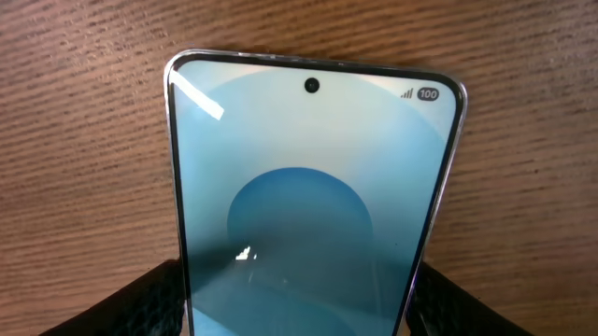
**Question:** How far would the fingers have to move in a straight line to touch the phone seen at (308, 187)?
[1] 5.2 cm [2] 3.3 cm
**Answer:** 2

